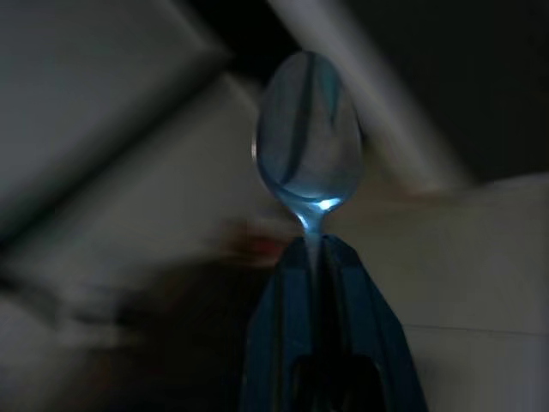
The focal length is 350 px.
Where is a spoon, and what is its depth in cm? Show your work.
Pixel: (306, 146)
Endpoints: (266, 183), (359, 133)
Span in the image = sqrt((359 - 266)^2 + (183 - 133)^2) = 106 px
Actual span ≈ 4.2 cm
Depth = focal length * actual span / span in the image = 350 * 4.2 / 106 = 13.9 cm
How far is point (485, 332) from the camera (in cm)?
84.7
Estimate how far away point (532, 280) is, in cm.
85.1
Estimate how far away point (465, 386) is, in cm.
81.8
